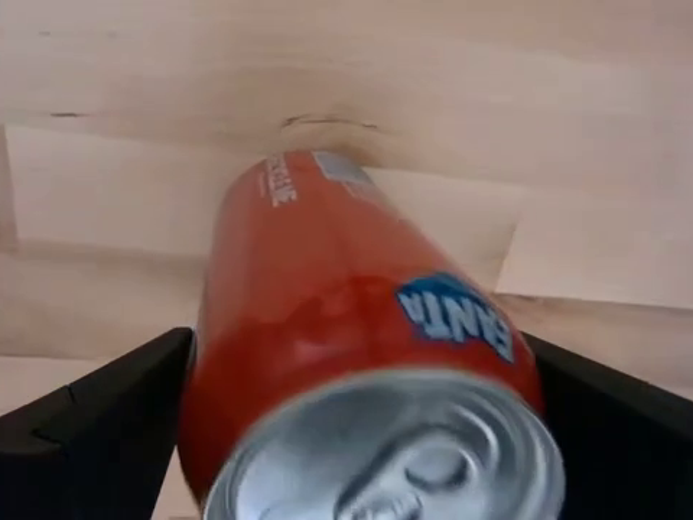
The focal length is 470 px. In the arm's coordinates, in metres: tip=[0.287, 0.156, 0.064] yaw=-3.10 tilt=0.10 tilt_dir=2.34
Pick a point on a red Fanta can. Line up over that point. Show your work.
Red Fanta can: pixel (347, 302)
Spot straight below the gripper: (346, 343)
Gap right in the picture ≈ -0.006 m
Gap up in the picture ≈ 0.028 m
Picture right, in the arm's axes = (cos(yaw), sin(yaw)) = (cos(-3.10), sin(-3.10)) = (-0.999, -0.042)
Picture up, in the arm's axes = (-sin(yaw), cos(yaw)) = (0.042, -0.999)
Move = gap right × picture right + gap up × picture up = -0.006 × (-0.999, -0.042) + 0.028 × (0.042, -0.999) = (0.007, -0.028) m
New position = tip + move = (0.287, 0.156) + (0.007, -0.028) = (0.294, 0.128) m
Distance to move = √(0.007² + (-0.028)²) = 0.029 m
Already lined up (within 0.02 m)? 0.029 ≥ 0.02, so no
